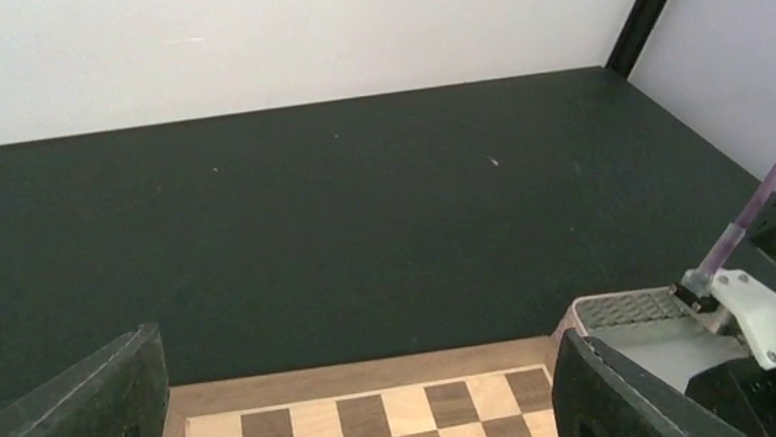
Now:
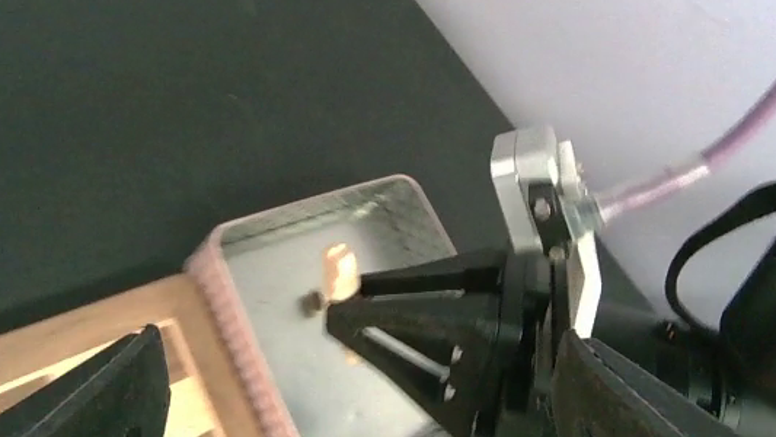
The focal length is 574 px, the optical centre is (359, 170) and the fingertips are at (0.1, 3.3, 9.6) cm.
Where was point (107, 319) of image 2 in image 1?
[497, 356]
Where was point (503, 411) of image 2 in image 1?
out of view
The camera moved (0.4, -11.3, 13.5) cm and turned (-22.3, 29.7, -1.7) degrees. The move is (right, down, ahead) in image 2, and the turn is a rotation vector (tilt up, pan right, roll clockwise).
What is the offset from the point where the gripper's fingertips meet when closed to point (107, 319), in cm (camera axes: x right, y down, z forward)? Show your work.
Same point in image 1: (497, 356)
Lens distortion: small
Without the rotation = (497, 356) rotated by (22.3, -29.7, 1.7) degrees = (187, 122)
Parallax in y = 122 − 319 = -197 px
Pixels from centre = 122 − 170 = -48 px
Depth = (focal length × move down − pixels from centre × move ahead) / parallax = (574 × (-11.3) − (-48) × 13.5) / (-197) = (-6486.2 − (-648)) / (-197) = -5838.2 / (-197) = 29.6 cm
Right of the camera ≈ -13.1 cm
Down from the camera ≈ 7.8 cm
Offset = (right, down, depth) − fingertips = (-13.1, 7.8, 29.6) − (0.1, 3.3, 9.6) = (-13.2, 4.5, 20.0) cm
Would closing now pinch that exact spot? no
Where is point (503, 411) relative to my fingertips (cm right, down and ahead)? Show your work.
Same point in image 1: out of view, so can't triangulate
Depth ≈ 21.5 cm
Right of the camera = (x − centre x) × depth / focal length = (503 − 359) × 21.5 / 574 = 5.4 cm
Down from the camera = (y − centre y) × depth / focal length = (411 − 170) × 21.5 / 574 = 9.0 cm
Offset = (right, down, depth) − fingertips = (5.4, 9.0, 21.5) − (0.1, 3.3, 9.6) = (5.3, 5.7, 11.9) cm
Would closing now pinch that exact spot? no
